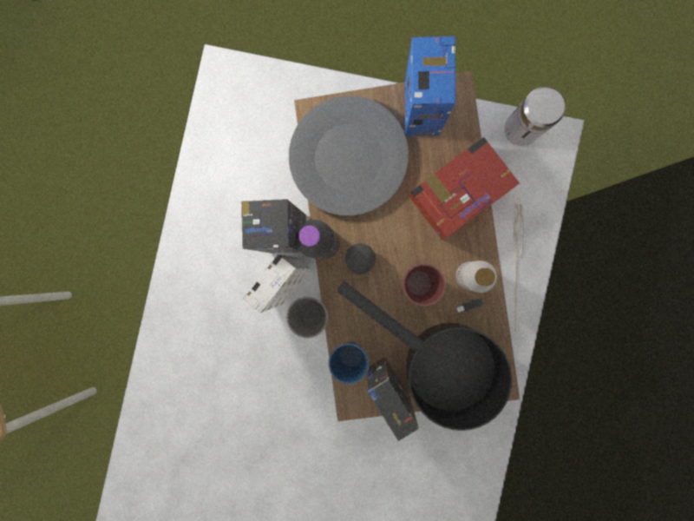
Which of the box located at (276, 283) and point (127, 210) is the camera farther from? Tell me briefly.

That would be point (127, 210).

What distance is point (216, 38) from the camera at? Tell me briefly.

Close to 1.76 meters.

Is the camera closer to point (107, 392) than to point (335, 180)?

No

